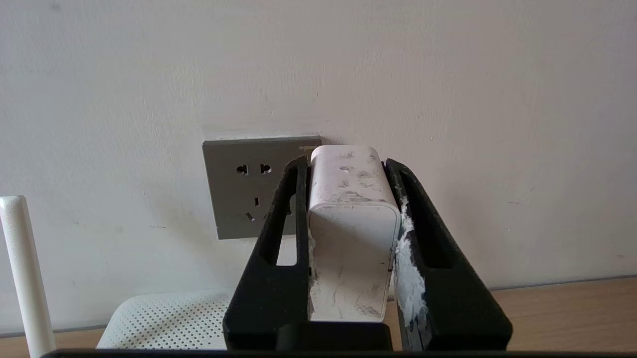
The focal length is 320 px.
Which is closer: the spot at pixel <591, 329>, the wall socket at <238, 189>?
wall socket at <238, 189>
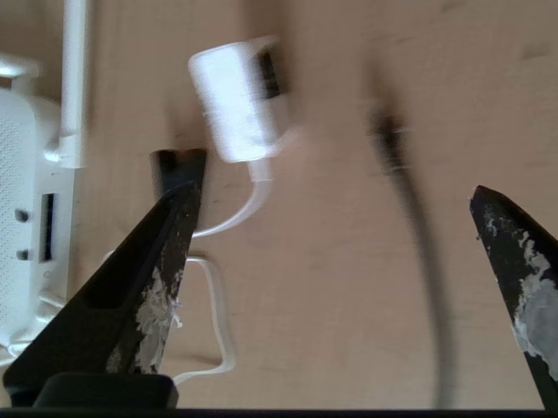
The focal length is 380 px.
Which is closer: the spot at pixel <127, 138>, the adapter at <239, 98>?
adapter at <239, 98>
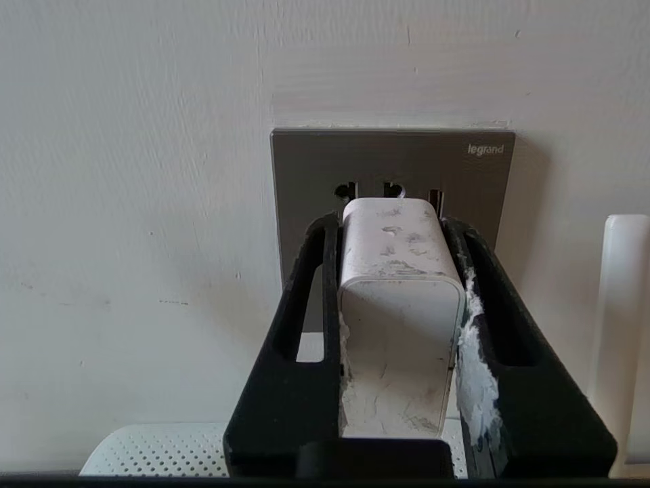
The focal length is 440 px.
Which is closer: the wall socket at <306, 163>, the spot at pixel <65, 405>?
wall socket at <306, 163>
